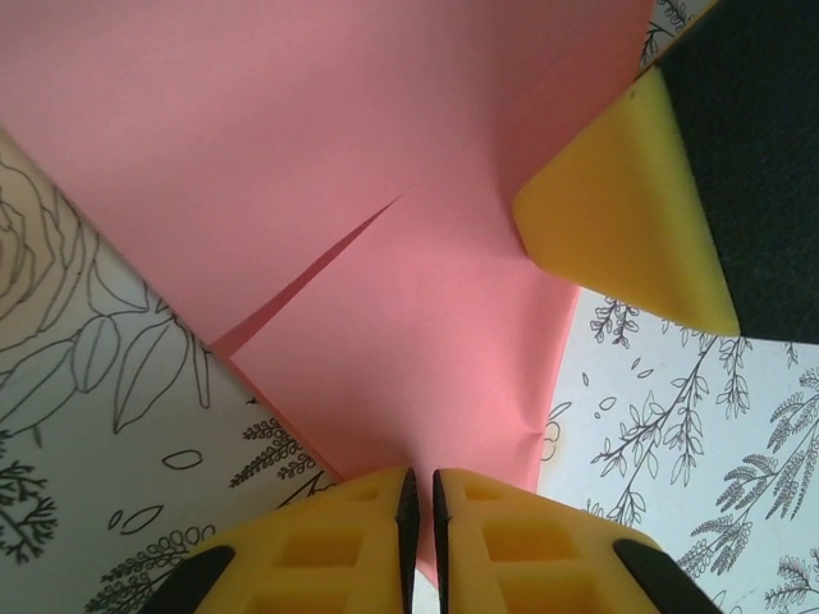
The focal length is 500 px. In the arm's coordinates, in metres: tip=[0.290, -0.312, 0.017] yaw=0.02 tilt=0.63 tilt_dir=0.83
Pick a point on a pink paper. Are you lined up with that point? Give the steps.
Pink paper: at (225, 134)
Spot straight below the gripper: (419, 487)
Gap right in the image ≈ -0.034 m
Gap up in the image ≈ 0.063 m
Image right, in the arm's axes = (cos(yaw), sin(yaw)) = (cos(0.02), sin(0.02)) = (1.000, 0.020)
Image up, in the arm's axes = (-sin(yaw), cos(yaw)) = (-0.020, 1.000)
Move = gap right × image right + gap up × image up = -0.034 × (1.000, 0.020) + 0.063 × (-0.020, 1.000) = (-0.035, 0.062) m
Goal = tip + move = (0.290, -0.312) + (-0.035, 0.062) = (0.255, -0.250) m
Length of the move = √((-0.035)² + 0.062²) = 0.071 m
Lined up (within 0.02 m)? 0.071 ≥ 0.02, so no
